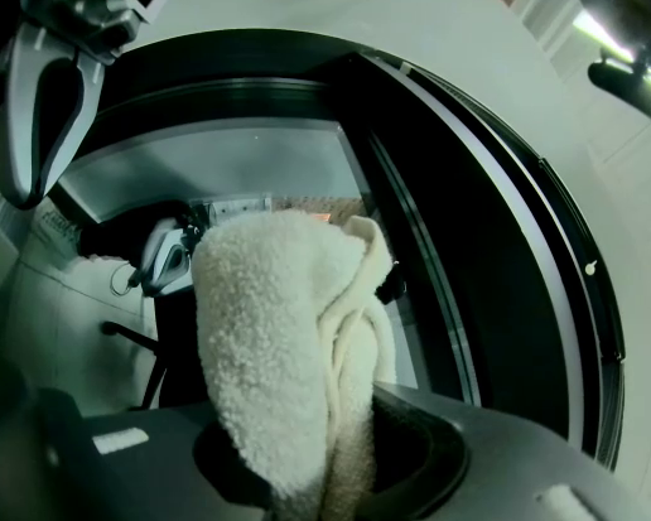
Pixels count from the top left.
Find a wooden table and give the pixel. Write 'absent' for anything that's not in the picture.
absent
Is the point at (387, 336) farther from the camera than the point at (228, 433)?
Yep.
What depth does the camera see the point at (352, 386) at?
Roughly 6.7 cm.
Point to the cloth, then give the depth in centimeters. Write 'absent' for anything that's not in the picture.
(285, 377), 5.3 cm
